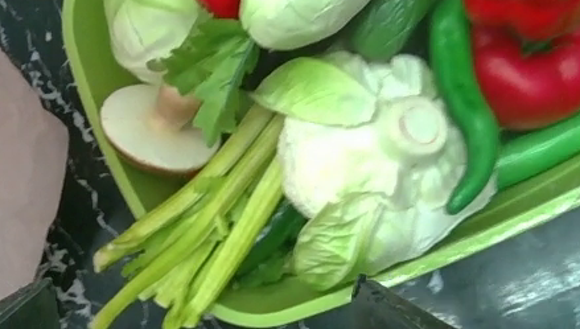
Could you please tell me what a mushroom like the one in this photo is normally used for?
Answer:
Cooking and eating
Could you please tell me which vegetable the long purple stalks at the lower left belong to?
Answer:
The long stalks at the lower left are green rather than purple, and they look like celery.
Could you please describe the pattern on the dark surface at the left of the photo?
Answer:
White marble-like veins and flecks
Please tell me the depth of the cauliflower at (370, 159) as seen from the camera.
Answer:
29.5 centimetres
